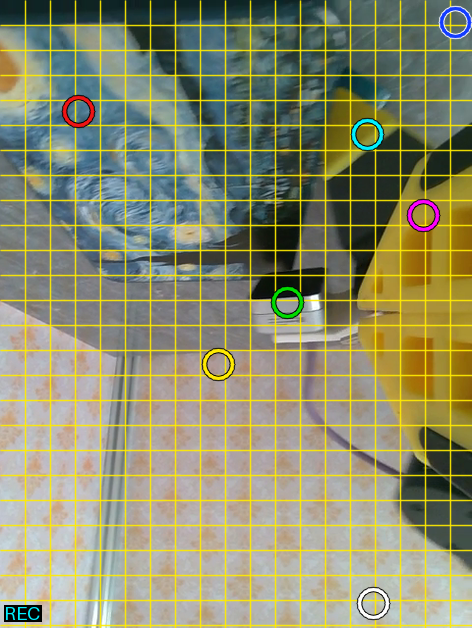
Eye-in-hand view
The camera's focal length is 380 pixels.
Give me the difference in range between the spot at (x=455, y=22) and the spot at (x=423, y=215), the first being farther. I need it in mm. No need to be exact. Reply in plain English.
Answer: Roughly 114 mm.
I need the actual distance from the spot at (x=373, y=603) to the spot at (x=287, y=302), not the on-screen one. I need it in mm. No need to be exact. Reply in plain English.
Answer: Roughly 660 mm in a straight line.
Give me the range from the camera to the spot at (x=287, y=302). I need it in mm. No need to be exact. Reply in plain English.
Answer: Around 203 mm.
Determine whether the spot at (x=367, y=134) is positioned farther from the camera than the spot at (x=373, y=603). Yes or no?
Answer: no
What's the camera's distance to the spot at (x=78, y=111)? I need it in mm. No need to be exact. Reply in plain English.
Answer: It's about 136 mm away.
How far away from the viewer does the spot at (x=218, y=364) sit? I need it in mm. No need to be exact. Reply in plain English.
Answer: I'd say 808 mm.
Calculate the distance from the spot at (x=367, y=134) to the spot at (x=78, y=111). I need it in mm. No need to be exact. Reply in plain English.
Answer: About 113 mm, straight-line.
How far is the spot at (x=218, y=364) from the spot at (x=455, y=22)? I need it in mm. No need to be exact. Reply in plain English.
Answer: Approximately 691 mm.
